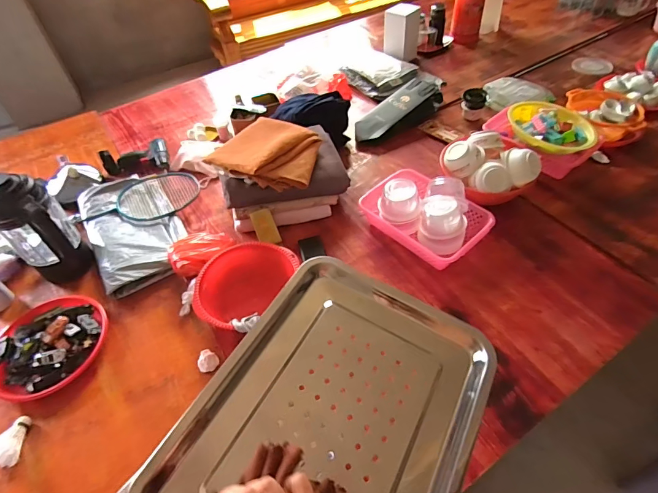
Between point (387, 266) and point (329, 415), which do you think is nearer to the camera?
point (329, 415)

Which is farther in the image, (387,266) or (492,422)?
(387,266)

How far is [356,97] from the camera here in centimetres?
152.2

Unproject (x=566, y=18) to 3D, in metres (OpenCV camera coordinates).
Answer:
(1.109, -1.066, 1.862)

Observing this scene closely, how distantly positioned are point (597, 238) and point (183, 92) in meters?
1.619

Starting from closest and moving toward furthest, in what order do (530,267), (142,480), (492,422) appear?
1. (142,480)
2. (492,422)
3. (530,267)

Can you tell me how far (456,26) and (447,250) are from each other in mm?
1234

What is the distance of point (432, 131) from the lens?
134.6cm

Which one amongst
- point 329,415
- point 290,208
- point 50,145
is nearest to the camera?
point 329,415

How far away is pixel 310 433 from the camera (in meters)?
0.406

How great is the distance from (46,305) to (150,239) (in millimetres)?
285

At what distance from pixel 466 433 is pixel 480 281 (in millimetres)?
584

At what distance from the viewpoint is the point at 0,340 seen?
913 millimetres

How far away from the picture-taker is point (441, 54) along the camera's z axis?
181.9 centimetres

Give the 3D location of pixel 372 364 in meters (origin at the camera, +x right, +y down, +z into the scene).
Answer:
(0.050, 0.136, 0.458)

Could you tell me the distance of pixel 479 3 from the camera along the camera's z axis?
164.5 centimetres

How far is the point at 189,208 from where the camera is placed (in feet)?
3.924

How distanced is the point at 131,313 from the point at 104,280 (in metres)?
0.110

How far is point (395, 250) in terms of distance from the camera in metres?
1.035

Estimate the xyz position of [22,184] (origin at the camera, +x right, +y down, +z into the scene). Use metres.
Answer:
(-0.687, -0.140, 0.895)

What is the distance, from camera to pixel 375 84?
1.495 meters

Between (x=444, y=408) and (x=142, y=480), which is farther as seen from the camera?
(x=444, y=408)

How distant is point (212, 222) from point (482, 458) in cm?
88.1
